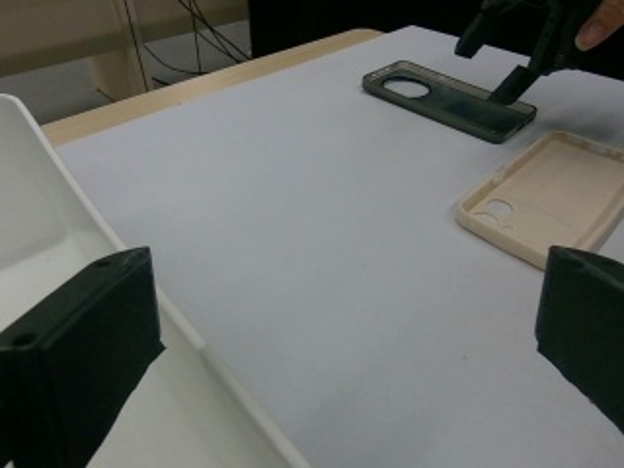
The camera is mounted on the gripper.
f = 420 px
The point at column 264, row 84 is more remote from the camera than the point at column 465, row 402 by 27cm.
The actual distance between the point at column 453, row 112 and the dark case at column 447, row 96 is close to 4cm.
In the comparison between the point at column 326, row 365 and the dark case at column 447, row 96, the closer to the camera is the point at column 326, row 365.
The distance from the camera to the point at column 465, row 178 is 33cm.
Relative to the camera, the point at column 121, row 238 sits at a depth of 28cm.
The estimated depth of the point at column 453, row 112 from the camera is 40cm.
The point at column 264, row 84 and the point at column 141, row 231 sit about 26cm from each other.
